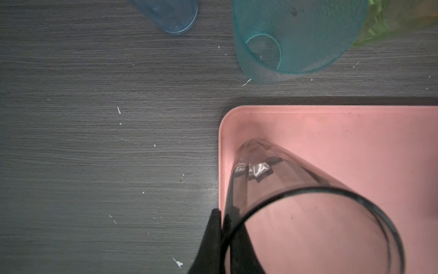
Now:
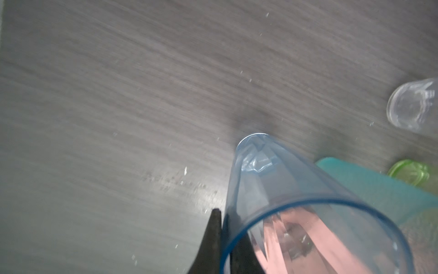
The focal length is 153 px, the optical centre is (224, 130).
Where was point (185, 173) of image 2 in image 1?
[119, 113]
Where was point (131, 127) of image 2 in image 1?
[57, 87]
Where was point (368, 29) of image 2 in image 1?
out of view
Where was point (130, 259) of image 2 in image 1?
[108, 218]
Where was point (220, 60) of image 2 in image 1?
out of view
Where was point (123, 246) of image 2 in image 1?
[96, 207]
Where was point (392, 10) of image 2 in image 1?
out of view
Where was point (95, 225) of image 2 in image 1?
[66, 193]
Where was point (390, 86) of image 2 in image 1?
out of view
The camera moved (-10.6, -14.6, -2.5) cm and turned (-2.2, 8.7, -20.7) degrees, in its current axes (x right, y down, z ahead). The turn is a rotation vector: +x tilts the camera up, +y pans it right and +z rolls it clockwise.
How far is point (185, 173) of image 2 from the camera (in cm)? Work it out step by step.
In image 1: (119, 113)
Lens distortion: small
Corrected for the turn = (119, 113) rotated by (2.2, -8.7, 20.7) degrees = (96, 59)
Disparity in y = 59 − 173 = -114 px
Pixels from centre = 59 − 130 = -71 px
Depth = (focal length × move down − pixels from centre × move ahead) ÷ disparity = (153 × (-14.6) − (-71) × (-2.5)) ÷ (-114) = (-2233.8 − 177.5) ÷ (-114) = -2411.3 ÷ (-114) = 21.2 cm
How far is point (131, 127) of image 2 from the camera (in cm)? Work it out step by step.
In image 1: (57, 87)
Lens distortion: small
Corrected for the turn = (57, 87) rotated by (2.2, -8.7, 20.7) degrees = (27, -3)
Disparity in y = -3 − 127 = -130 px
Pixels from centre = -3 − 130 = -133 px
Depth = (focal length × move down − pixels from centre × move ahead) ÷ disparity = (153 × (-14.6) − (-133) × (-2.5)) ÷ (-130) = (-2233.8 − 332.5) ÷ (-130) = -2566.3 ÷ (-130) = 19.7 cm
